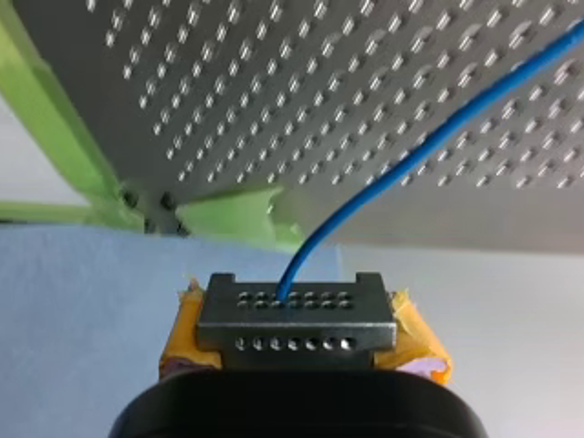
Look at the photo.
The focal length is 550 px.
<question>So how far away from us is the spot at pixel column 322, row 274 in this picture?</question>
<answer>about 45.0 centimeters</answer>
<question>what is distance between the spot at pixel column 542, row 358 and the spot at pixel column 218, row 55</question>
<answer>about 53.8 centimeters</answer>
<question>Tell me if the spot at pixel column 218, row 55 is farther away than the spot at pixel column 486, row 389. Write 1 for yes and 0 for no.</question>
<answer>0</answer>
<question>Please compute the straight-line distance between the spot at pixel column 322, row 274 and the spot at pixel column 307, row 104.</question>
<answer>about 19.3 centimeters</answer>
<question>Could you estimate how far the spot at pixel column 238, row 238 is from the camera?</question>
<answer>about 37.2 centimeters</answer>
